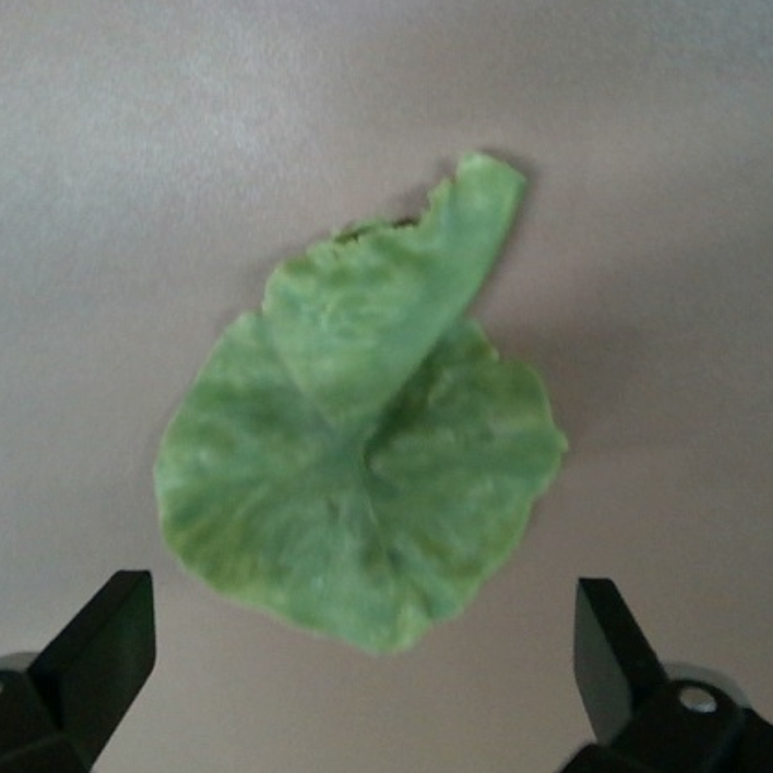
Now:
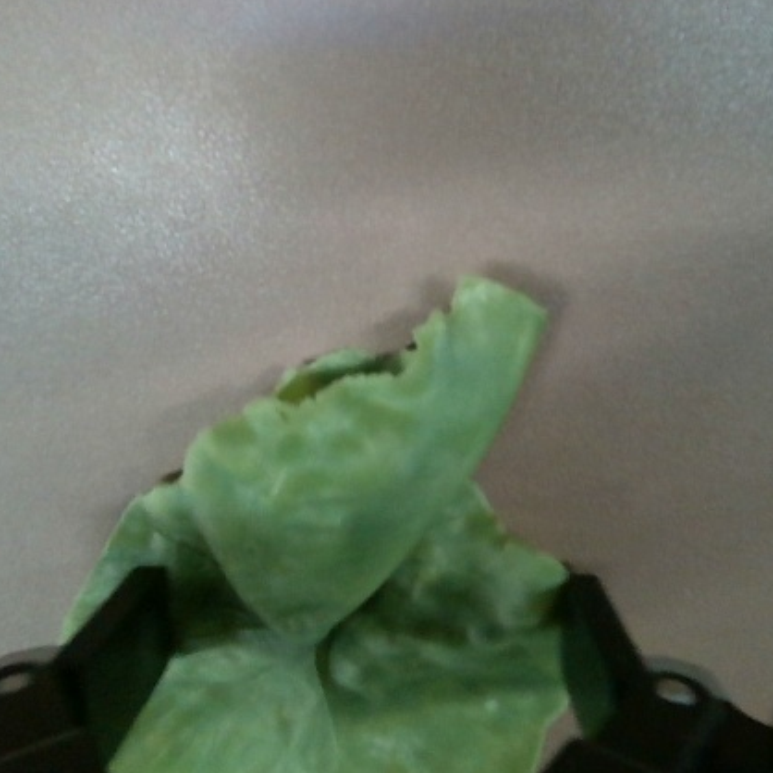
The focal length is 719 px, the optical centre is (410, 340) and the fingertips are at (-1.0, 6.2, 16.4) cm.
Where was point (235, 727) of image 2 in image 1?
[294, 512]
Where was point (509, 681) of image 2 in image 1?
[503, 469]
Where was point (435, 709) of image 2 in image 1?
[448, 489]
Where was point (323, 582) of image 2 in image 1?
[363, 380]
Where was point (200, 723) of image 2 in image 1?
[267, 512]
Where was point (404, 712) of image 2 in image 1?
[424, 492]
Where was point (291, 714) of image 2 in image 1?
[337, 499]
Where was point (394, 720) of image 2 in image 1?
[417, 497]
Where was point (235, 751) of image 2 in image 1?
[295, 531]
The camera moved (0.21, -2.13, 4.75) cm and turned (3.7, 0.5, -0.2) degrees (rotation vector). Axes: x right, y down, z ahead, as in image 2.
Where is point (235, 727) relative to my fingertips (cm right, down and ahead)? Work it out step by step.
In image 1: (294, 512)
Lens distortion: small
With the camera's turn undone = (294, 512) rotated by (-3.7, -0.5, 0.2) degrees = (285, 562)
Shift in y = 562 − 727 = -165 px
Pixels from centre = 562 − 340 = 222 px
Depth = (focal length × move down − pixels from centre × move ahead) / shift = (719 × (-2.13) − 222 × 4.75) / (-165) = (-1531.47 − 1054.5) / (-165) = -2585.97 / (-165) = 15.7 cm
Right of the camera = (x − centre x) × depth / focal length = (235 − 410) × 15.7 / 719 = -3.8 cm
Down from the camera = (y − centre y) × depth / focal length = (727 − 340) × 15.7 / 719 = 8.5 cm
Offset = (right, down, depth) − fingertips = (-3.8, 8.5, 15.7) − (-1.0, 6.2, 16.4) = (-2.8, 2.3, -0.7) cm
Between the fingers? no
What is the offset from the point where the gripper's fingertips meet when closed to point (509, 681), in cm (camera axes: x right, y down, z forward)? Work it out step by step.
In image 1: (503, 469)
Lens distortion: small
With the camera's turn undone = (503, 469) rotated by (-3.7, -0.5, 0.2) degrees = (497, 518)
Shift in y = 518 − 681 = -163 px
Pixels from centre = 518 − 340 = 178 px
Depth = (focal length × move down − pixels from centre × move ahead) / shift = (719 × (-2.13) − 178 × 4.75) / (-163) = (-1531.47 − 845.5) / (-163) = -2376.97 / (-163) = 14.6 cm
Right of the camera = (x − centre x) × depth / focal length = (509 − 410) × 14.6 / 719 = 2.0 cm
Down from the camera = (y − centre y) × depth / focal length = (681 − 340) × 14.6 / 719 = 6.9 cm
Offset = (right, down, depth) − fingertips = (2.0, 6.9, 14.6) − (-1.0, 6.2, 16.4) = (3.0, 0.7, -1.8) cm
Between the fingers? maybe
